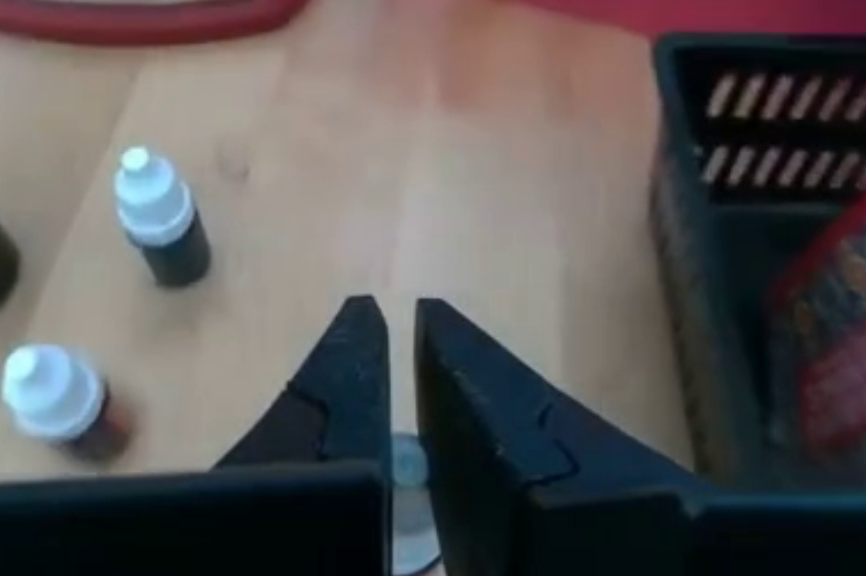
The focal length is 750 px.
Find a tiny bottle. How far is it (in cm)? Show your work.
Location: (155, 198)
Endpoints: (123, 229), (194, 204)
Apparent span = √((194 - 123)² + (229 - 204)²) = 75 px
True span ≈ 1.8 cm
Distance = focal length · true span / apparent span = 750 · 1.8 / 75 = 18.0 cm
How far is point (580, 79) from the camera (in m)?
0.236
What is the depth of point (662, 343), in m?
0.189
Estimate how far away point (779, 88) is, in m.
0.178
